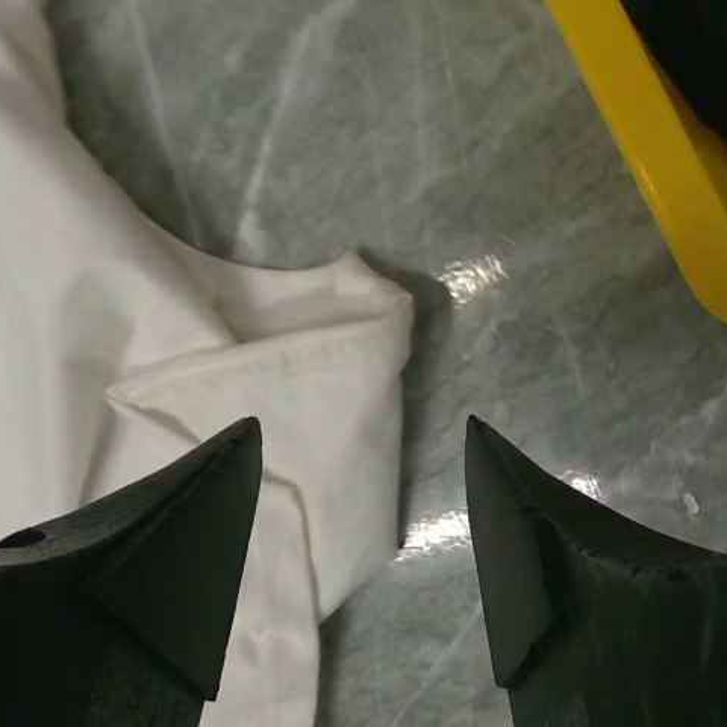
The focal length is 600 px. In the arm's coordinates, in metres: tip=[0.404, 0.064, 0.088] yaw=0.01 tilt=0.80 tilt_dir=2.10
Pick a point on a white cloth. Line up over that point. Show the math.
White cloth: at (71, 347)
Going straight down, the gripper lands at: (460, 377)
Gap right in the picture: about -0.196 m
Gap up in the picture: about -0.004 m
Picture right, in the arm's axes = (cos(yaw), sin(yaw)) = (cos(0.01), sin(0.01)) = (1.000, 0.010)
Picture up, in the arm's axes = (-sin(yaw), cos(yaw)) = (-0.010, 1.000)
Move = gap right * picture right + gap up * picture up = -0.196 * (1.000, 0.010) + (-0.004) * (-0.010, 1.000) = (-0.196, -0.006) m
New position = tip + move = (0.404, 0.064) + (-0.196, -0.006) = (0.208, 0.058) m
Distance to move = sqrt((-0.196)^2 + (-0.006)^2) = 0.196 m
Lined up before moving (within 0.02 m)? 0.196 >= 0.02, so no
